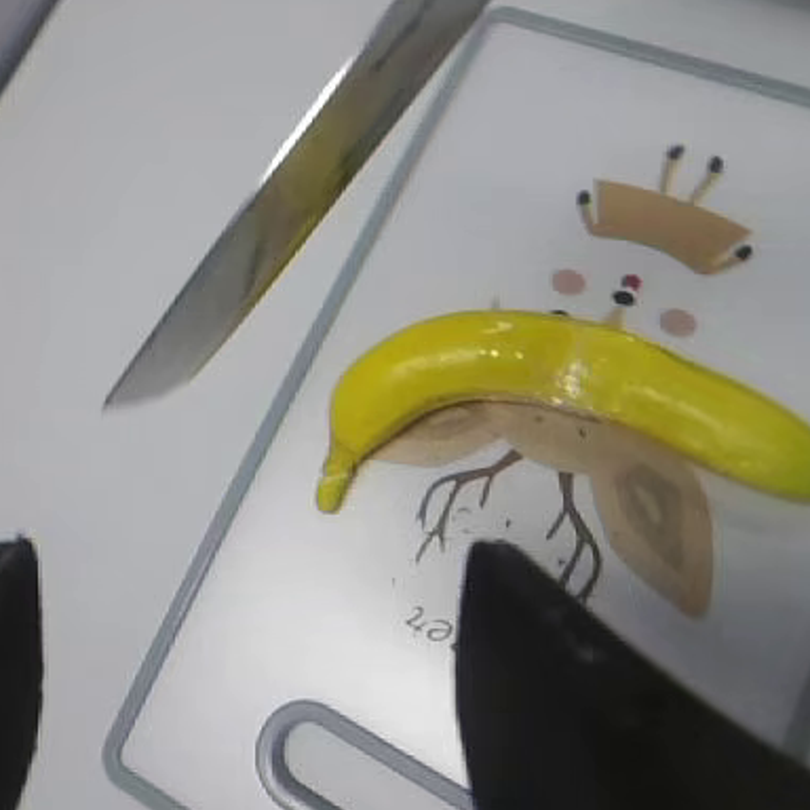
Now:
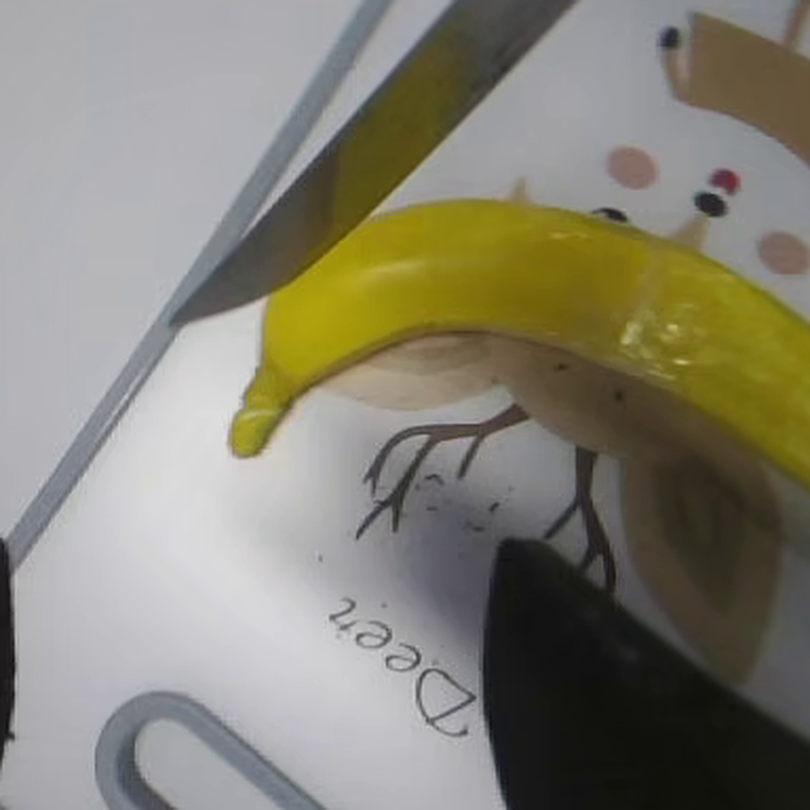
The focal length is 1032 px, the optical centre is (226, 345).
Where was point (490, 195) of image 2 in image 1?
[474, 312]
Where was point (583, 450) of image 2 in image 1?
[563, 473]
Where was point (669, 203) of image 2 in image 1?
[596, 301]
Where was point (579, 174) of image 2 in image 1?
[533, 289]
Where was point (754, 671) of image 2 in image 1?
[710, 607]
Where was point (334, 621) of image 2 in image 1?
[409, 624]
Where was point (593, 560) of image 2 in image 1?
[583, 548]
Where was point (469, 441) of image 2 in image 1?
[484, 480]
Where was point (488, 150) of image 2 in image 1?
[468, 283]
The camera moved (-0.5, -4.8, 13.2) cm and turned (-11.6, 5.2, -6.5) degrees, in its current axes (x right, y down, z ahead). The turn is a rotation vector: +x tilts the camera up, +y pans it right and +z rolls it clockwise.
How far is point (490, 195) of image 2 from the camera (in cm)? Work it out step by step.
Match in image 1: (474, 312)
Lens distortion: small
Corrected for the turn = (474, 312) rotated by (11.6, -5.2, 6.5) degrees = (396, 125)
Disparity in x = 396 - 490 = -94 px
Pixels from centre = 396 - 226 = 170 px
Depth = (focal length · move right - pixels from centre · move ahead) / disparity = (1032 · (-0.5) - 170 · 13.2) / (-94) = (-516 - 2244) / (-94) = -2760 / (-94) = 29.4 cm
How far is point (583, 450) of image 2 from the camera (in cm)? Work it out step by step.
Match in image 1: (563, 473)
Lens distortion: small
Corrected for the turn = (563, 473) rotated by (11.6, -5.2, 6.5) degrees = (455, 294)
Disparity in y = 294 - 450 = -156 px
Pixels from centre = 294 - 345 = -51 px
Depth = (focal length · move down - pixels from centre · move ahead) / disparity = (1032 · (-4.8) - (-51) · 13.2) / (-156) = (-4953.6 - (-673.2)) / (-156) = -4280.4 / (-156) = 27.4 cm
